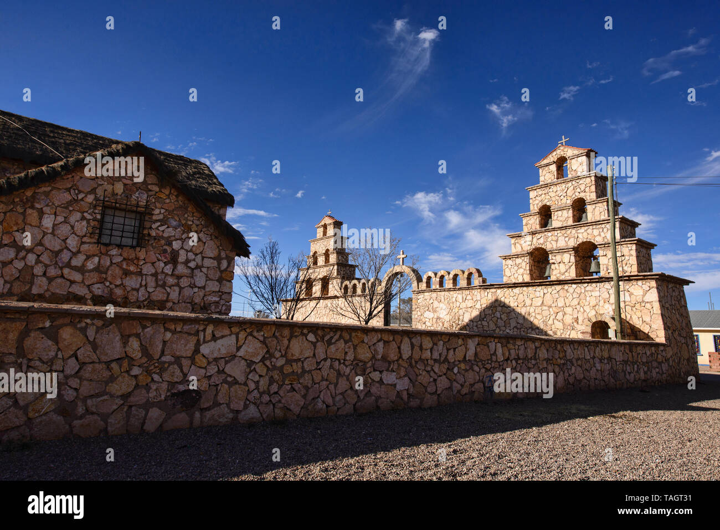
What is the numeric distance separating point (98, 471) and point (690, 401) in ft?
39.1

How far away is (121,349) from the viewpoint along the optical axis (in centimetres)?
434

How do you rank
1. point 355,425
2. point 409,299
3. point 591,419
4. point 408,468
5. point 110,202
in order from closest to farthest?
point 408,468, point 355,425, point 591,419, point 110,202, point 409,299

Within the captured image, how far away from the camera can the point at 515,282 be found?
16375 mm

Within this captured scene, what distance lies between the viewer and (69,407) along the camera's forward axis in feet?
13.2

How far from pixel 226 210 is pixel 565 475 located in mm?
8644

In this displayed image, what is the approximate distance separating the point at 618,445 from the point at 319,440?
386 cm

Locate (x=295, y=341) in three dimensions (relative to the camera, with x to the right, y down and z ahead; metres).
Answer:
(-0.94, 1.12, 5.49)

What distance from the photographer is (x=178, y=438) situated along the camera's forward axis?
168 inches

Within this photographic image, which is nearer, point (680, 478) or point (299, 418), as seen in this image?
point (680, 478)

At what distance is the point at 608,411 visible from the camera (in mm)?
7332

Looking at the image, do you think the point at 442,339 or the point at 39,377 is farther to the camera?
the point at 442,339

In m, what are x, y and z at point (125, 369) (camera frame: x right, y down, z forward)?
(-2.68, 1.20, 4.33)

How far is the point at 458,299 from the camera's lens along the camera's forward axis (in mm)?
18312

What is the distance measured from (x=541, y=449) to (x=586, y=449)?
23.6 inches

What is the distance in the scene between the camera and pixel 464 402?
7367mm

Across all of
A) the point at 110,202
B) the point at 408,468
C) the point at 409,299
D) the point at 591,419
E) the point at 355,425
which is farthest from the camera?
the point at 409,299

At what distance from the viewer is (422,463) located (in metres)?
3.86

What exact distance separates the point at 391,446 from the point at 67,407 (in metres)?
3.54

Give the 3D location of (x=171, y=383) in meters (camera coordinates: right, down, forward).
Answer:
(-2.26, 1.43, 4.56)

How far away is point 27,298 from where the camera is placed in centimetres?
684

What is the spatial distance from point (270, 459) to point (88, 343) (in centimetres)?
240

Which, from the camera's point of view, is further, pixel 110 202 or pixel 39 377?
pixel 110 202
